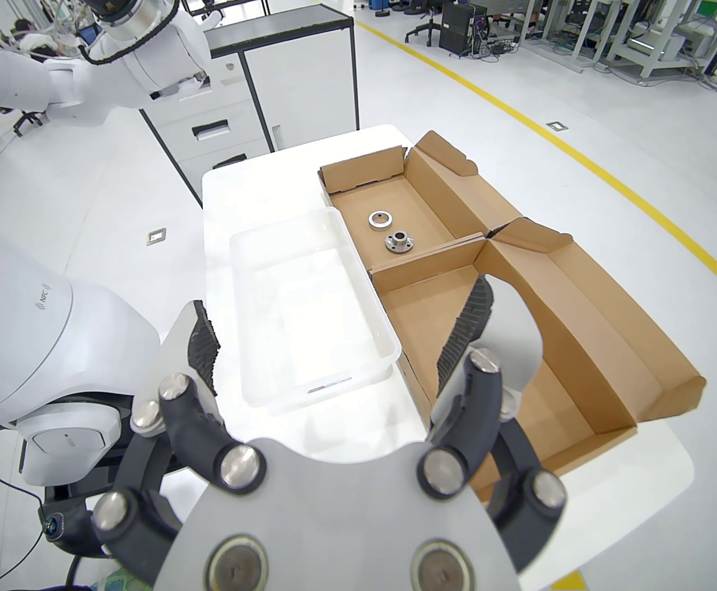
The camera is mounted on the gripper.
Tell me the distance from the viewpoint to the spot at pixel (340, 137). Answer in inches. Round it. 31 in
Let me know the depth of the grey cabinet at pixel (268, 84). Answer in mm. 906 mm
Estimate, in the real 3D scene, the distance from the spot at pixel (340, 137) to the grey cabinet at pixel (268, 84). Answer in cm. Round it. 37 cm
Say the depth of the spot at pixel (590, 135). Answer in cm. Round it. 183 cm
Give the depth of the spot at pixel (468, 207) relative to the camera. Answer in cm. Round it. 50 cm
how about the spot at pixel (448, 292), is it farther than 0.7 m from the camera no
